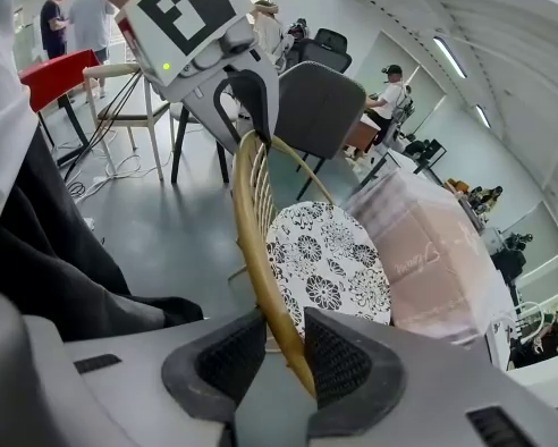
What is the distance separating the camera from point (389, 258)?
0.55m

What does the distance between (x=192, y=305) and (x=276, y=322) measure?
57.9 centimetres

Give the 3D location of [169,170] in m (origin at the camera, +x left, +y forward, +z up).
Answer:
(0.721, 0.999, 0.347)

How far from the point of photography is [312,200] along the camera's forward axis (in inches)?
50.99

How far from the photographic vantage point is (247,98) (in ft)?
0.59

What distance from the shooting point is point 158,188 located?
901 millimetres

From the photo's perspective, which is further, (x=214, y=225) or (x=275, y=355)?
(x=214, y=225)

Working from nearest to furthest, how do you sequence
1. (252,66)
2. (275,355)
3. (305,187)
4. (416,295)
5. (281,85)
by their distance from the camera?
(252,66), (416,295), (281,85), (275,355), (305,187)

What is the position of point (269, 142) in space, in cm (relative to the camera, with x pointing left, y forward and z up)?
(1.3, 21.3, 10.7)

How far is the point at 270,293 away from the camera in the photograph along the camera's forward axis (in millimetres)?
106

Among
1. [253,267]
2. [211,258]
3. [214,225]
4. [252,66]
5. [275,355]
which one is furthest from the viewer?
[214,225]

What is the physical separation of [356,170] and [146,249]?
2.13m

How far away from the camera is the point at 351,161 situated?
2.02 metres

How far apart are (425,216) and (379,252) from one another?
0.732ft

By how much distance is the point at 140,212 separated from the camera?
78.5 centimetres

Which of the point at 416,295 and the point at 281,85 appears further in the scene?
the point at 281,85

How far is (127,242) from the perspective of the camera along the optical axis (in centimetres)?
68.5

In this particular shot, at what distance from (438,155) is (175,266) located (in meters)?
6.89

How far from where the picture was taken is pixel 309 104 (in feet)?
2.02

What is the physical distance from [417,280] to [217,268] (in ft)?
2.66

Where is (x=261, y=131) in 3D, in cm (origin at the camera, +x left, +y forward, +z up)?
(2.2, 19.7, 11.5)

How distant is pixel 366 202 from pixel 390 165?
1.07 metres

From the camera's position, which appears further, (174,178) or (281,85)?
(174,178)
